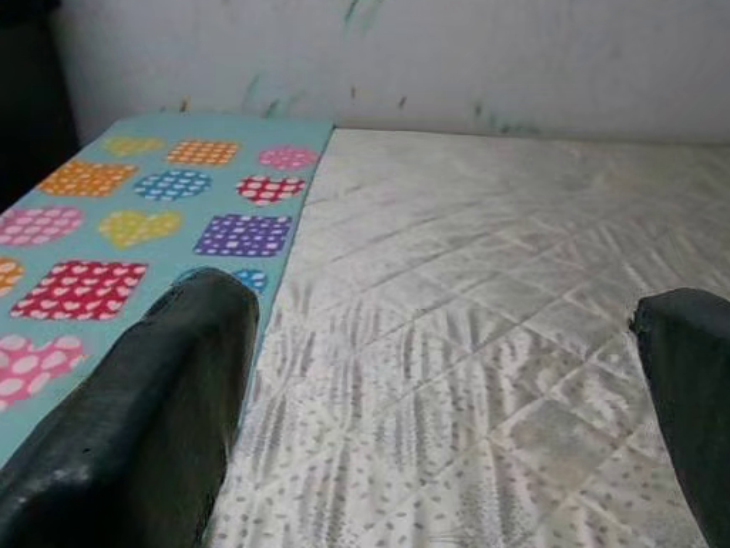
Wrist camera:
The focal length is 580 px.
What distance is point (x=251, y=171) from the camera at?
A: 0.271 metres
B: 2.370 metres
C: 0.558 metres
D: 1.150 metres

D

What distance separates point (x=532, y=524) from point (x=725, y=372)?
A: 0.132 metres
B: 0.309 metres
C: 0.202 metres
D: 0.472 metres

D

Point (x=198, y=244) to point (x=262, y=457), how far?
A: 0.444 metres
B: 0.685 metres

A

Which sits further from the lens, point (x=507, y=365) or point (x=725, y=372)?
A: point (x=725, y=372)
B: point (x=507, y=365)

B

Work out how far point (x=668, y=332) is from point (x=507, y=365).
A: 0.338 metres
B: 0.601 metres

B

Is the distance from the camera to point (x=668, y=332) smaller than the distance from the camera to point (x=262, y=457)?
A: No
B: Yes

B

